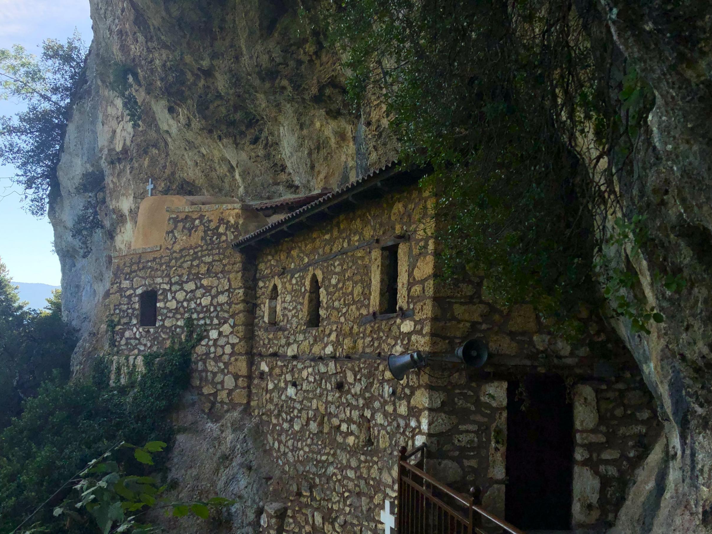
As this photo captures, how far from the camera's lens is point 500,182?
6.20 meters

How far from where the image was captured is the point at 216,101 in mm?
15361

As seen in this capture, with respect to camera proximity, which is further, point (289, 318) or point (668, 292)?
point (289, 318)

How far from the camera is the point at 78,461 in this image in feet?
41.3

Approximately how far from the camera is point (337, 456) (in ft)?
29.8

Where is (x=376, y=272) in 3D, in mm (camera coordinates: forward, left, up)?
(8396, -261, -69)

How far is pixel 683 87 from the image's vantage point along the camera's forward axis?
344 cm

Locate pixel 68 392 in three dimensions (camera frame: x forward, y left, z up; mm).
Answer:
(14555, 6237, -2728)

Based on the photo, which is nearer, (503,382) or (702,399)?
(702,399)

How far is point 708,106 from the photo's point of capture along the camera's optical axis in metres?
3.41

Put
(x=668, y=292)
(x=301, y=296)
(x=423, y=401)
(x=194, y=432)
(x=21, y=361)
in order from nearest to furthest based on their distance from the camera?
(x=668, y=292)
(x=423, y=401)
(x=301, y=296)
(x=194, y=432)
(x=21, y=361)

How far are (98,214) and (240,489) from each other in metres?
12.8

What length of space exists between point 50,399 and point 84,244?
8664 millimetres

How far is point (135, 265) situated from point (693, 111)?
13651mm

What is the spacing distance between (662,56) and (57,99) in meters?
23.8

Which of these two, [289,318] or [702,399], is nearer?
[702,399]

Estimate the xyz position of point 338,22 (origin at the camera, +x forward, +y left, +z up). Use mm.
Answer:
(9410, 252, 3452)

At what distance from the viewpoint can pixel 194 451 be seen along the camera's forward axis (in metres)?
12.8

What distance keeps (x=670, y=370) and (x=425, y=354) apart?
2.57m

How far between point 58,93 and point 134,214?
8.11 m

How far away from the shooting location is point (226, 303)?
13244 millimetres

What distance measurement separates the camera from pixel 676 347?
4.29 m

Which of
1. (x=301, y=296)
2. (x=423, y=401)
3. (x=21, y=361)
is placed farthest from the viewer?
(x=21, y=361)
